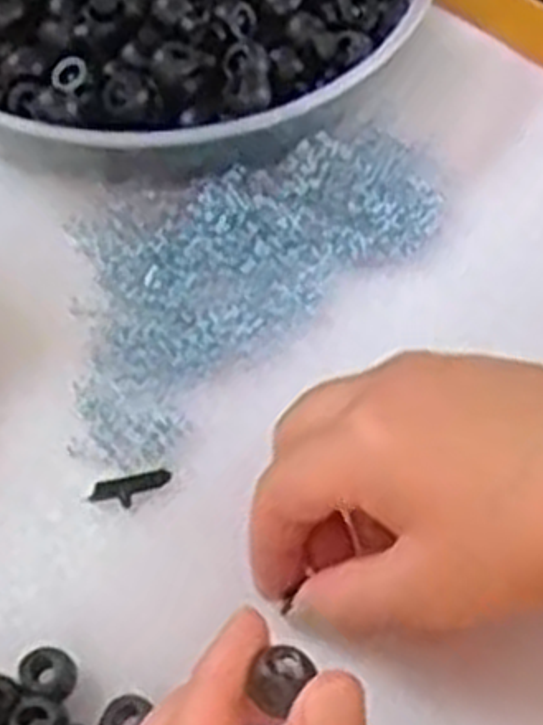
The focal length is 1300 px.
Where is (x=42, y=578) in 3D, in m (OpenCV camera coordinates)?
(-0.074, 0.070, 0.420)

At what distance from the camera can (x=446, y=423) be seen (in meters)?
0.348

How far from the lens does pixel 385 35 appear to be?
1.673ft

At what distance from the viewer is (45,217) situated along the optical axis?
0.502m

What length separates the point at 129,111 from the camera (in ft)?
1.588

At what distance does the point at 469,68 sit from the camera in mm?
538

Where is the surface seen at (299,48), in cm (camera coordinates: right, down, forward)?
(1.1, -11.6, 49.7)

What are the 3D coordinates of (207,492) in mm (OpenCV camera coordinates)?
(-21, 43, 430)

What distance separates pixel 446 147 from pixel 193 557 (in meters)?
0.198

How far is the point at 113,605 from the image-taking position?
0.412m

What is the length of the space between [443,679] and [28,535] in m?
0.144

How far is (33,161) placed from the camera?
0.516 metres

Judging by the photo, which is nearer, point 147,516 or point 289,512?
point 289,512

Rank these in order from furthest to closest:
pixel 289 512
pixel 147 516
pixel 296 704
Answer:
pixel 147 516, pixel 289 512, pixel 296 704

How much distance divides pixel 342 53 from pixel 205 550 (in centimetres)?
19.8

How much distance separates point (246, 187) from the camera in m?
0.492

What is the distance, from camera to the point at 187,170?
498mm

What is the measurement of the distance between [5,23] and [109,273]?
104mm

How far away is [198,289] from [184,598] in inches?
4.65

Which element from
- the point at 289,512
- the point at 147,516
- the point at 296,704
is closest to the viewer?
the point at 296,704
